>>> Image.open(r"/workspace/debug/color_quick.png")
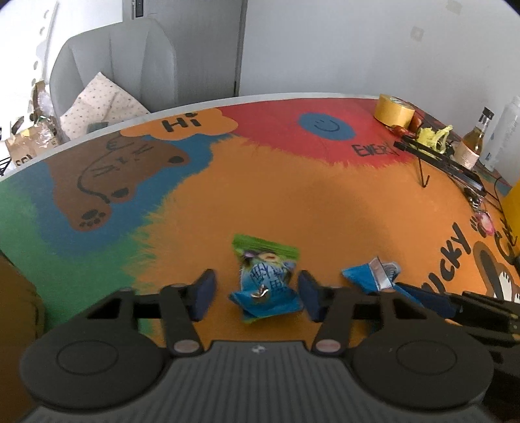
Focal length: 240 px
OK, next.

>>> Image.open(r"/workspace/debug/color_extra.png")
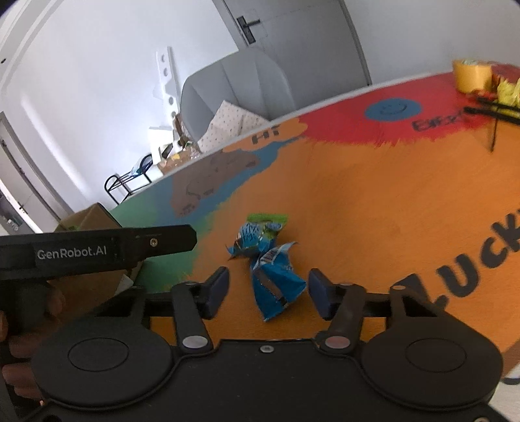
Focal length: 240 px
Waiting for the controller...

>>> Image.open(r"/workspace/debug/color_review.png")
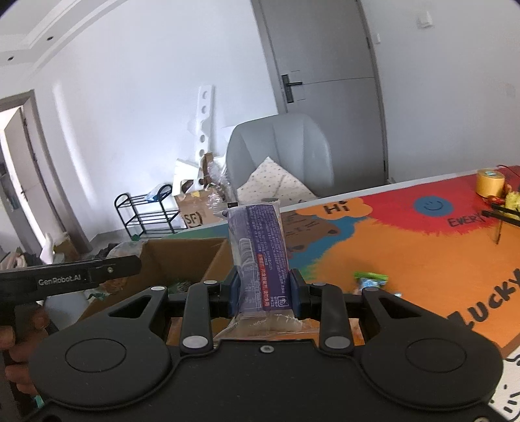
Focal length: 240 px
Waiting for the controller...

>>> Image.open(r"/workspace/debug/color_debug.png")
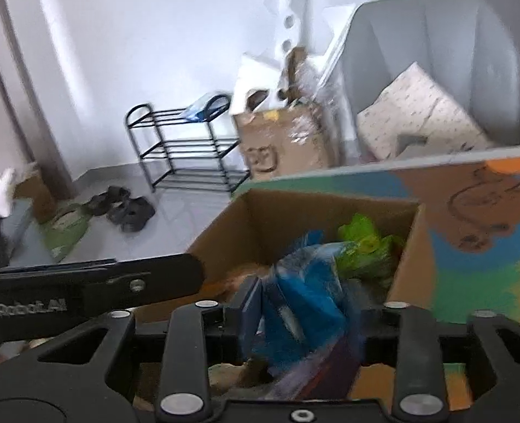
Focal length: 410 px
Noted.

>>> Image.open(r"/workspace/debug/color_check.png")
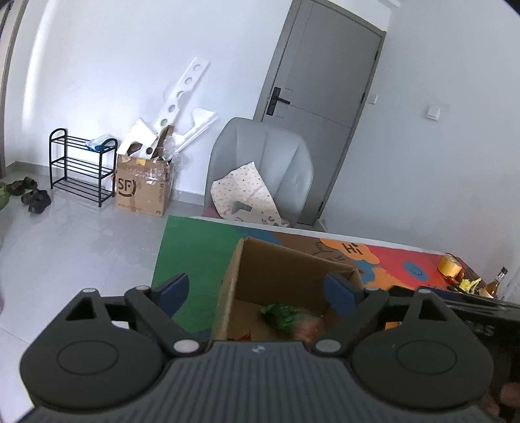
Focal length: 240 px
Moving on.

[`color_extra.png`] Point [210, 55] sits 147 cm from the camera.
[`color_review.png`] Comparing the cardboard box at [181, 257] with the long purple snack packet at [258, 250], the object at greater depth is the cardboard box.
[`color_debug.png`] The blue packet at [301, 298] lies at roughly 13 cm from the camera.
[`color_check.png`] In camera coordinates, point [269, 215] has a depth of 106 cm.
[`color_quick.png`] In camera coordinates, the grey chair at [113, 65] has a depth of 63 cm.
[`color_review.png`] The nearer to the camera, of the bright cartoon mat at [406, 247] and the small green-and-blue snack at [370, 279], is the small green-and-blue snack.
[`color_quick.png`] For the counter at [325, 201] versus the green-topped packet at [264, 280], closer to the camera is the green-topped packet.
